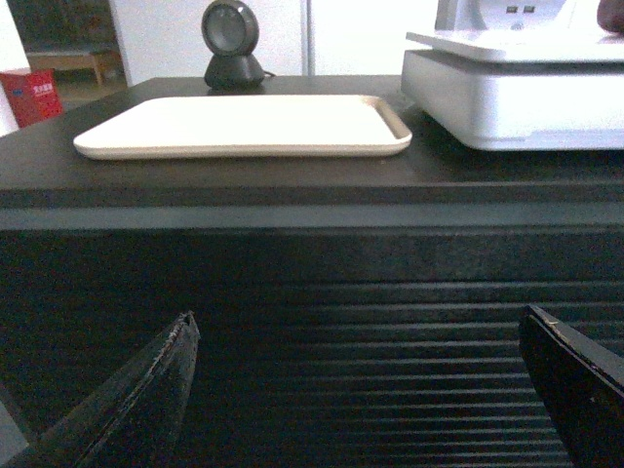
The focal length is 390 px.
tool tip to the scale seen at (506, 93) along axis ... 9 inches
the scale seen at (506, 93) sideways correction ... 5 inches to the right
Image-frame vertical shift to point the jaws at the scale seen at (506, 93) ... up
